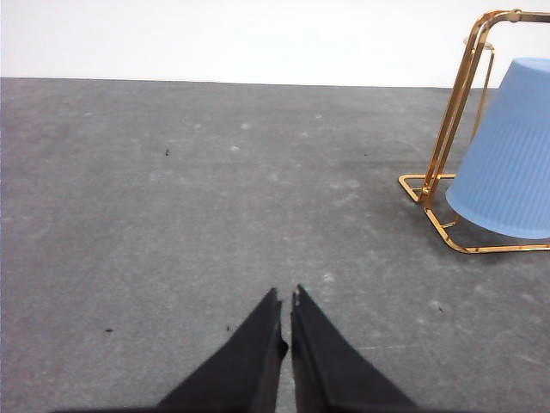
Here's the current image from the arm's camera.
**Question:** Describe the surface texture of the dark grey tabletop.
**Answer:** Mottled, with small dark specks

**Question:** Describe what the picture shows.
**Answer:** A blue cup hangs tilted on a copper-coloured wire rack at the right of a dark grey surface, with dark gripper fingers at the bottom.

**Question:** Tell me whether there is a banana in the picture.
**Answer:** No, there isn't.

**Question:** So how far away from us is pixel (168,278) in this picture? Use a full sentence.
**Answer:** From the look of it, pixel (168,278) is 28.4 cm from the camera.

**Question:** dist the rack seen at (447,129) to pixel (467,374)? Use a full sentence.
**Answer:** Taking depth into account, the rack seen at (447,129) and pixel (467,374) are 20.4 cm apart.

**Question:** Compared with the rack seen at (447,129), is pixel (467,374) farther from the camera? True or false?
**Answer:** False.

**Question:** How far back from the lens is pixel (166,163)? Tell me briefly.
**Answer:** The camera is separated from pixel (166,163) by 43.2 cm.

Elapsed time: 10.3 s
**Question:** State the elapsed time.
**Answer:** 10.3 s

